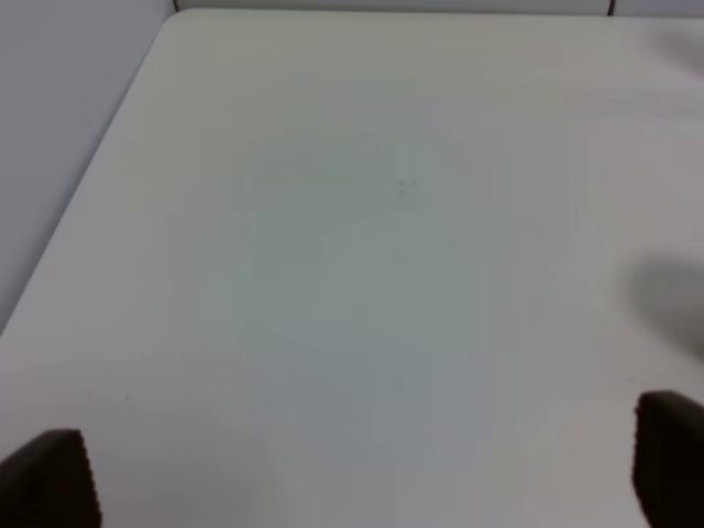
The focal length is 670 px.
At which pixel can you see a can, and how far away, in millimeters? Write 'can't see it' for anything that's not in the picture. can't see it
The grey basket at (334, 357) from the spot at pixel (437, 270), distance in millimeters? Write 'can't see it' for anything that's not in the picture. can't see it
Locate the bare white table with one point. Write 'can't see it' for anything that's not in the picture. (363, 219)
